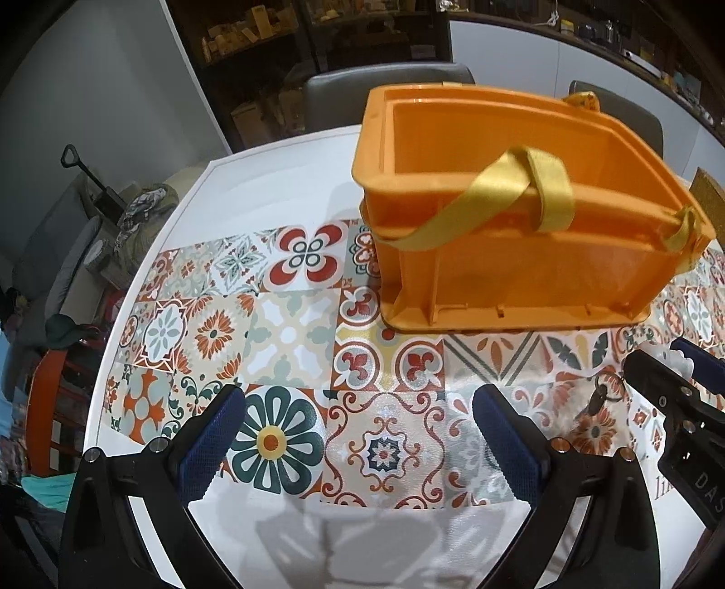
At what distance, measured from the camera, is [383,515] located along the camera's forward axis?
0.529ft

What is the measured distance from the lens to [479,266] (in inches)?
6.41

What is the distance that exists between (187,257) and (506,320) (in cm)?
41.1

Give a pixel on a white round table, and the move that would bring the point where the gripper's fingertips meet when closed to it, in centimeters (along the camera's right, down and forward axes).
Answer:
(254, 181), offset (-18.0, -25.3, 29.1)

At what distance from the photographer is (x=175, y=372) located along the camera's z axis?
9.97 inches

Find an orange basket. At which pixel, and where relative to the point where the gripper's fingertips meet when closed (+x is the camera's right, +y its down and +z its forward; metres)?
[521,272], offset (0.109, -0.059, 0.033)

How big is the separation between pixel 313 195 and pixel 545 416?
371 millimetres

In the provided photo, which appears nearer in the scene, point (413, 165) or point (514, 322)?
point (514, 322)

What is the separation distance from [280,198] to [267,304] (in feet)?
0.61

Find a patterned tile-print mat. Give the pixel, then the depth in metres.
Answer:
[290,335], 0.252 metres

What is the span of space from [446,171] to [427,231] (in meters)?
0.20

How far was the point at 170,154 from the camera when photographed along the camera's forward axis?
113.7cm

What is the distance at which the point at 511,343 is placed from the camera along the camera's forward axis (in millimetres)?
210

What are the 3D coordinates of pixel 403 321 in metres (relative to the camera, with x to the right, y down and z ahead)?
(0.035, 0.011, 0.221)

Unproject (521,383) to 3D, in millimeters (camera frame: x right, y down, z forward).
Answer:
(130, 61, 192)

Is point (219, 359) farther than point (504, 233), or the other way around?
point (219, 359)

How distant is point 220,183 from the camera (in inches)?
17.87

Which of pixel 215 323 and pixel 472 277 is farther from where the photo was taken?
pixel 215 323

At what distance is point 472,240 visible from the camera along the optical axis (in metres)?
0.14

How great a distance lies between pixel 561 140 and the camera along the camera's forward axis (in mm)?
200
